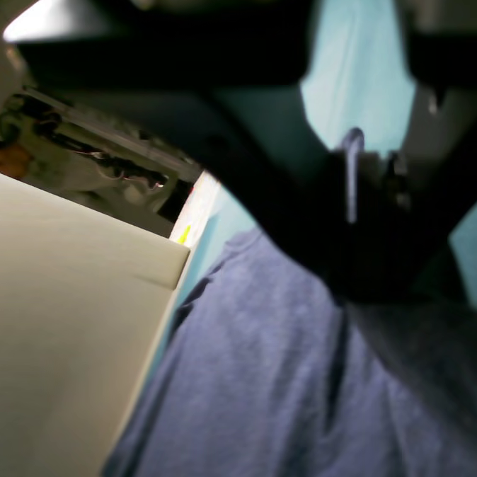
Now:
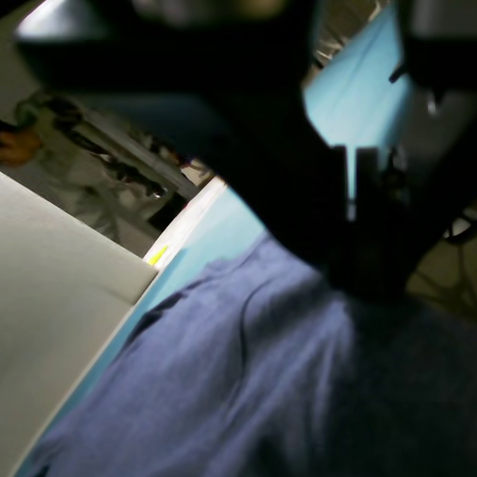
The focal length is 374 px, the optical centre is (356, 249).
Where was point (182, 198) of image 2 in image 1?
[186, 183]
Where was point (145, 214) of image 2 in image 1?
[153, 207]
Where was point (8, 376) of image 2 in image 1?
[63, 385]
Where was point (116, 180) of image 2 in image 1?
[115, 178]
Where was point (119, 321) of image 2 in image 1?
[164, 309]
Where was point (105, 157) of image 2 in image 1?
[96, 155]
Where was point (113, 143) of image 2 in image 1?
[100, 138]
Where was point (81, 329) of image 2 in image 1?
[128, 322]
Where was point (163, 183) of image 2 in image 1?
[162, 171]
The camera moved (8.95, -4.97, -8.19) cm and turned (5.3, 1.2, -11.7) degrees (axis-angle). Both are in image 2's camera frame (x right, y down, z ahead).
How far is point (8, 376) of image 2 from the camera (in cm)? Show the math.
Match in image 1: (63, 385)
Lens distortion: too large to triangulate
Estimated depth ~ 66.6 cm
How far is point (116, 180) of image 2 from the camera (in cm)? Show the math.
Match in image 1: (115, 178)
Lens distortion: too large to triangulate
Estimated depth ~ 175.8 cm
